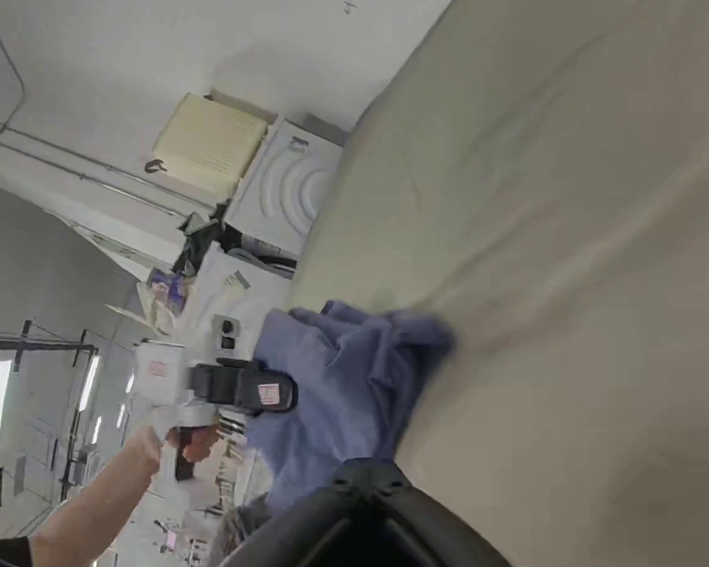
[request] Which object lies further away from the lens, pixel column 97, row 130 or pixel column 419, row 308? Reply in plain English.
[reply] Pixel column 97, row 130 is the more distant one.
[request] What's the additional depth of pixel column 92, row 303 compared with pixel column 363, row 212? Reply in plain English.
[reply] Close to 415 cm.
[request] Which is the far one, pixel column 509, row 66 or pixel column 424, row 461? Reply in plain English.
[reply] Pixel column 509, row 66 is farther.
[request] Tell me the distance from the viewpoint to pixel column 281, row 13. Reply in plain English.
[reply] Estimated at 102 cm.
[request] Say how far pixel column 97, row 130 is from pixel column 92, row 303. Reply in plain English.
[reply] That's roughly 404 cm.
